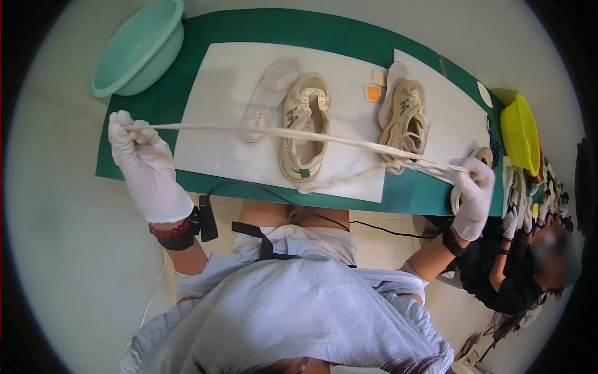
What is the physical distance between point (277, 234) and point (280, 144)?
11.40 inches

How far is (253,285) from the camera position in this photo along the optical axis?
222 millimetres

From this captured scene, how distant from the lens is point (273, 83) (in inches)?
15.80

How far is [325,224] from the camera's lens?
1.872ft

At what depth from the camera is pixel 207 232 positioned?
27.2cm

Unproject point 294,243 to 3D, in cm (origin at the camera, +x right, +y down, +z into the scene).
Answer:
(-0.9, 13.5, 44.1)

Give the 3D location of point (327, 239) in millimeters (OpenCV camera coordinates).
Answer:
(87, 154, 538)

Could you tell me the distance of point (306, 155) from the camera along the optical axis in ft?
1.234

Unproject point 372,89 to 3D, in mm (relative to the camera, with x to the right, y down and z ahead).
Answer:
(189, -244, 414)

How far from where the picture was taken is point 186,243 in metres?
0.228

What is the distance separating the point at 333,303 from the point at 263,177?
11.26 inches

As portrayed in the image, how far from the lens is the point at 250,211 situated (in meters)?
0.553

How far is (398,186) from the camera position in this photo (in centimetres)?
43.5

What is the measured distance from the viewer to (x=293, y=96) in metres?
0.363
